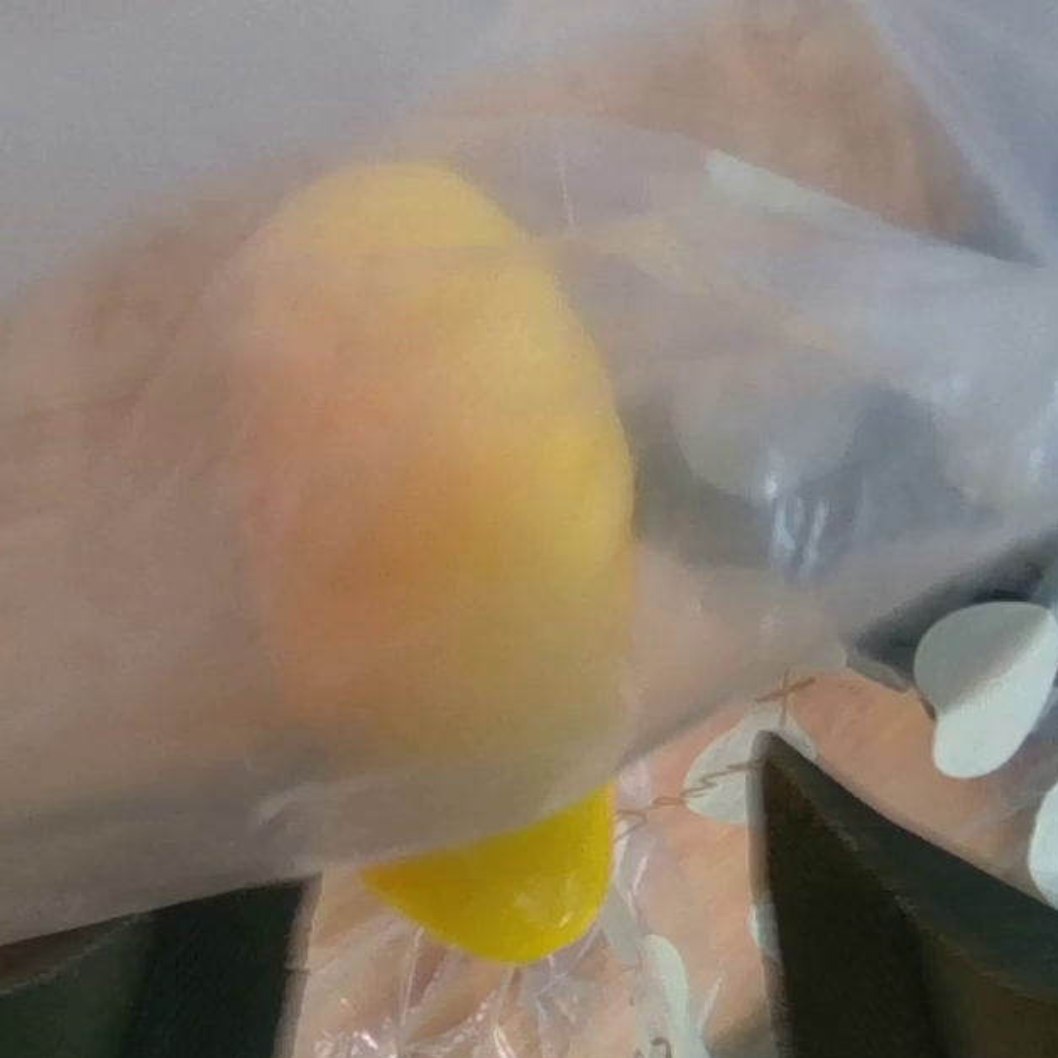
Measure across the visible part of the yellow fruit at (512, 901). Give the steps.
Physical size ~ 1.8 cm
Edges: (490, 839), (532, 959)
Size in pixels = sqrt((532 - 490)**2 + (959 - 839)**2) = 127 px
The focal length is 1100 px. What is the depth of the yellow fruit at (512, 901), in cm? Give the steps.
Depth = focal length * physical size / size in pixels = 1100 * 1.8 / 127 = 15.6 cm
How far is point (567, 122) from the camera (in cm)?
22.9
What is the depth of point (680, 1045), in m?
0.273
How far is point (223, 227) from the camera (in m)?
0.177
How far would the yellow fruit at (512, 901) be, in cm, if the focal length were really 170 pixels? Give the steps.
Depth = focal length * physical size / size in pixels = 170 * 1.8 / 127 = 2.4 cm
